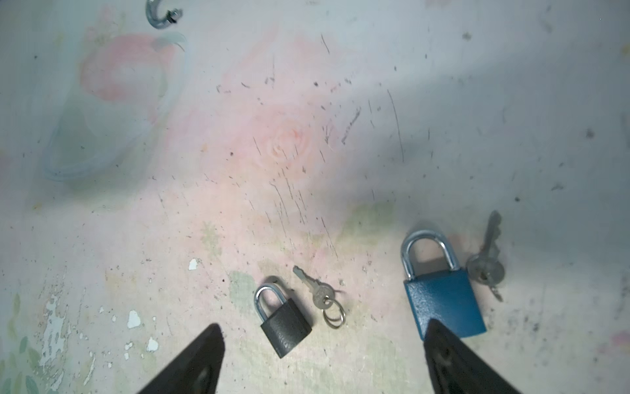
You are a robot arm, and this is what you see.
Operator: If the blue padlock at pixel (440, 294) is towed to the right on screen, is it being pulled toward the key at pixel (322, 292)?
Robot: no
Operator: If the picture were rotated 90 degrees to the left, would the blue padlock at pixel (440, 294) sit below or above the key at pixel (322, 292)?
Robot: above
